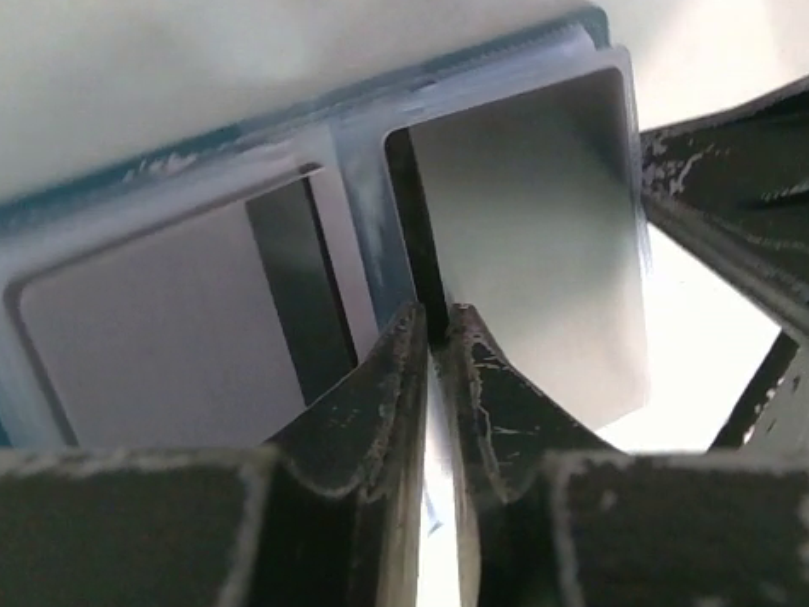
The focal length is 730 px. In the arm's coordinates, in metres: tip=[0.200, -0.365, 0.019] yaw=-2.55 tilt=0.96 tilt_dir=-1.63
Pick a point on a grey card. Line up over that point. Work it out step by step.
Grey card: at (528, 227)
Where the gripper would land: (406, 306)
Offset right in the image ≈ 0.022 m
Offset up in the image ≈ 0.017 m
Image right, in the arm's axes = (cos(yaw), sin(yaw)) = (cos(-2.55), sin(-2.55)) = (-0.830, -0.558)
Image up, in the arm's axes = (-sin(yaw), cos(yaw)) = (0.558, -0.830)
Move = offset right × image right + offset up × image up = 0.022 × (-0.830, -0.558) + 0.017 × (0.558, -0.830) = (-0.009, -0.026) m
New position = tip + move = (0.200, -0.365) + (-0.009, -0.026) = (0.191, -0.391) m
Length of the move = √((-0.009)² + (-0.026)²) = 0.028 m
Already lined up (within 0.02 m)? 0.028 ≥ 0.02, so no
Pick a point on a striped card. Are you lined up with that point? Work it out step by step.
Striped card: at (171, 338)
Where the gripper would land: (406, 306)
Offset right in the image ≈ -0.053 m
Offset up in the image ≈ 0.005 m (as if seen from straight overhead; perspective puts the point's pixel below the landing spot)
Image right, in the arm's axes = (cos(yaw), sin(yaw)) = (cos(-2.55), sin(-2.55)) = (-0.830, -0.558)
Image up, in the arm's axes = (-sin(yaw), cos(yaw)) = (0.558, -0.830)
Move = offset right × image right + offset up × image up = -0.053 × (-0.830, -0.558) + 0.005 × (0.558, -0.830) = (0.047, 0.025) m
New position = tip + move = (0.200, -0.365) + (0.047, 0.025) = (0.247, -0.340) m
Length of the move = √(0.047² + 0.025²) = 0.053 m
Lined up (within 0.02 m)? 0.053 ≥ 0.02, so no
